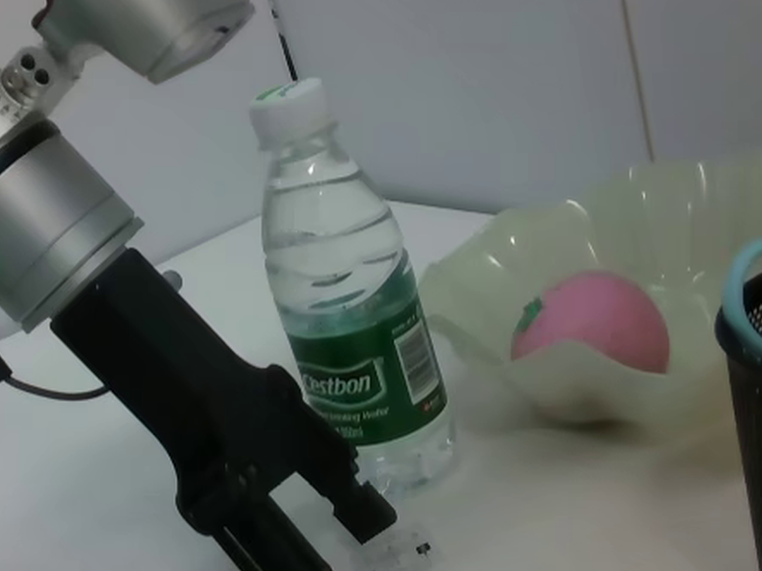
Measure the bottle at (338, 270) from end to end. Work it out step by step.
Real size ≈ 17.9 cm
Opposite edges: (282, 88), (407, 489)
Apparent size = √((407 - 282)² + (489 - 88)²) = 420 px
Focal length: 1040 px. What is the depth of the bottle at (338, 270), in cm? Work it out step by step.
Depth = focal length · real size / apparent size = 1040 · 17.9 / 420 = 44.3 cm
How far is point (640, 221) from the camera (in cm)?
55.3
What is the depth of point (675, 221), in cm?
54.4
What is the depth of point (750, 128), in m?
0.527
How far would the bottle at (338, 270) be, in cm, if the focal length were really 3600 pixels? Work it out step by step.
Depth = focal length · real size / apparent size = 3600 · 17.9 / 420 = 153.4 cm
